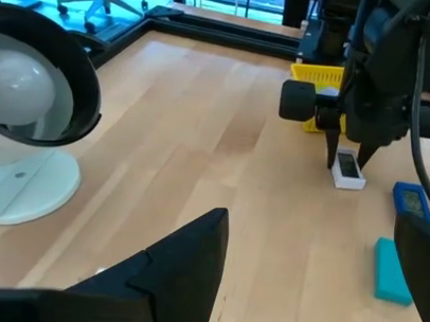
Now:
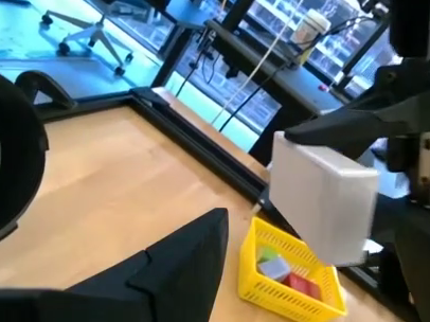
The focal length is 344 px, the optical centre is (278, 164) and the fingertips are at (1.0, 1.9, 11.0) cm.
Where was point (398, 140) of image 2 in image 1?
out of view
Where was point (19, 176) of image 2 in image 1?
[86, 92]
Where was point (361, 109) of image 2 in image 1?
out of view
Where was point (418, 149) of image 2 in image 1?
out of view
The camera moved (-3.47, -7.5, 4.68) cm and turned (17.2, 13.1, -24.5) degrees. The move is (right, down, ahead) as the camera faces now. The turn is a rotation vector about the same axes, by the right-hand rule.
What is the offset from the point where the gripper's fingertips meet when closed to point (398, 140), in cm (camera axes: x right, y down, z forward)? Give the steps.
Same point in image 1: out of view, so can't triangulate
Depth: about 19.5 cm
Right of the camera = (x - centre x) * depth / focal length = (398 - 278) * 19.5 / 344 = 6.8 cm
Down from the camera = (y - centre y) * depth / focal length = (140 - 164) * 19.5 / 344 = -1.4 cm
Offset = (right, down, depth) - fingertips = (6.8, -1.4, 19.5) - (1.0, 1.9, 11.0) = (5.8, -3.3, 8.5) cm
Between the fingers? no
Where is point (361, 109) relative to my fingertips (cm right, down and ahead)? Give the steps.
Same point in image 1: out of view, so can't triangulate
Depth: about 16.5 cm
Right of the camera = (x - centre x) * depth / focal length = (361 - 278) * 16.5 / 344 = 4.0 cm
Down from the camera = (y - centre y) * depth / focal length = (109 - 164) * 16.5 / 344 = -2.6 cm
Offset = (right, down, depth) - fingertips = (4.0, -2.6, 16.5) - (1.0, 1.9, 11.0) = (3.0, -4.5, 5.5) cm
Between the fingers? no
